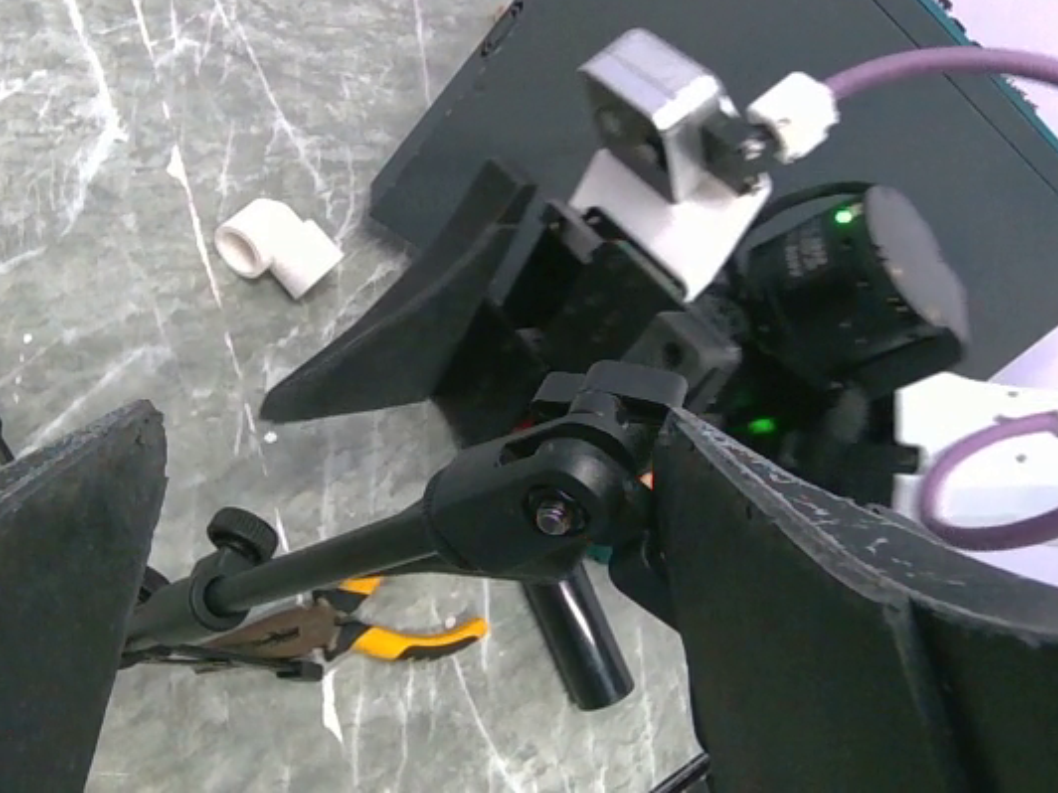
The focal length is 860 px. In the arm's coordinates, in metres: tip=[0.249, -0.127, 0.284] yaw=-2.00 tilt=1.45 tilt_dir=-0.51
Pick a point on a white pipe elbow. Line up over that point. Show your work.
White pipe elbow: pixel (277, 251)
Where the gripper would land: (18, 648)
Offset right in the image ~ 0.075 m
Offset up in the image ~ 0.213 m
Image right, in the arm's axes = (cos(yaw), sin(yaw)) = (cos(-2.00), sin(-2.00)) = (-0.416, -0.909)
Image up, in the arm's axes = (-sin(yaw), cos(yaw)) = (0.909, -0.416)
Move = offset right * image right + offset up * image up = 0.075 * (-0.416, -0.909) + 0.213 * (0.909, -0.416) = (0.162, -0.157) m
New position = tip + move = (0.249, -0.127) + (0.162, -0.157) = (0.411, -0.284) m
Length of the move = sqrt(0.162**2 + (-0.157)**2) = 0.226 m
Lined up to begin with (within 0.02 m)? 0.226 >= 0.02, so no
